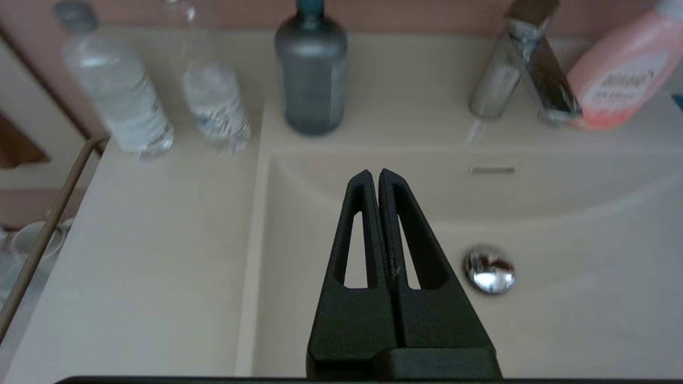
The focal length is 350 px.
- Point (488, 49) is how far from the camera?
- 47 centimeters
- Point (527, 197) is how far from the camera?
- 50 centimeters
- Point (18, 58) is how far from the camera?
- 46 centimeters
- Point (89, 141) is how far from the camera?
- 53 centimeters
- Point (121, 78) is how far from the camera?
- 39 centimeters
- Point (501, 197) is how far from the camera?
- 50 centimeters
